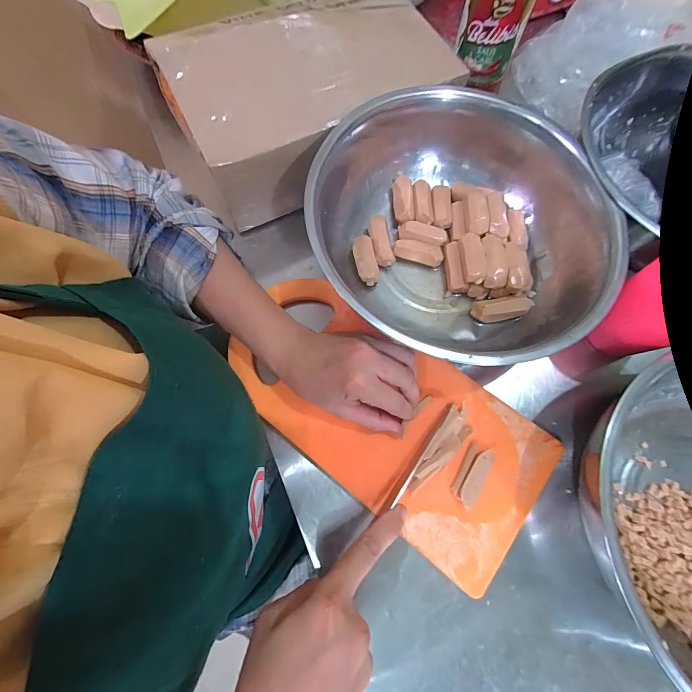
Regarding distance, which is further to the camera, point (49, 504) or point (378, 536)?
point (378, 536)

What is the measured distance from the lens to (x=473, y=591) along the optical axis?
0.816 feet

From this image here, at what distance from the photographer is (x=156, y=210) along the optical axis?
0.270 meters

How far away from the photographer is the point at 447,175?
357 mm

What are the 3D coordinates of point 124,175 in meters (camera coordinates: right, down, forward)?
(-0.170, -0.131, 0.250)

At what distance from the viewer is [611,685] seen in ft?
0.787

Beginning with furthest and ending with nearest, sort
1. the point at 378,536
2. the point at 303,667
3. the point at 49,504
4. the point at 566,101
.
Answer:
the point at 566,101
the point at 378,536
the point at 303,667
the point at 49,504

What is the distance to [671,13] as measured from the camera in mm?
421

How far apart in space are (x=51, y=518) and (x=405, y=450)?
9.00 inches

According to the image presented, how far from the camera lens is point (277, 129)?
28.3 cm

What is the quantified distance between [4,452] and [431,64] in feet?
1.301

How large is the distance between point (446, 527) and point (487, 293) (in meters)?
0.211

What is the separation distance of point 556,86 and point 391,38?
231 mm

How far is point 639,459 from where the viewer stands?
28.6cm

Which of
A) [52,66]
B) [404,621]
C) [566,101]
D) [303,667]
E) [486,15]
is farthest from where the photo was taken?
[52,66]

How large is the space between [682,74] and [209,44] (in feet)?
1.573

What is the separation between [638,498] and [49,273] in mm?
444

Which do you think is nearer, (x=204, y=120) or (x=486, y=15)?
(x=204, y=120)

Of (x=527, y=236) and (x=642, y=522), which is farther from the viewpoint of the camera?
(x=527, y=236)

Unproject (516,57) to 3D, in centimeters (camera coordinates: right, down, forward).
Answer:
(21.5, -36.3, 41.1)

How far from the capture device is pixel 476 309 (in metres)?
0.312

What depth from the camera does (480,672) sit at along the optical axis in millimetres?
242

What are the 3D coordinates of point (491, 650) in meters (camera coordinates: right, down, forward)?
(0.110, 0.230, 0.246)
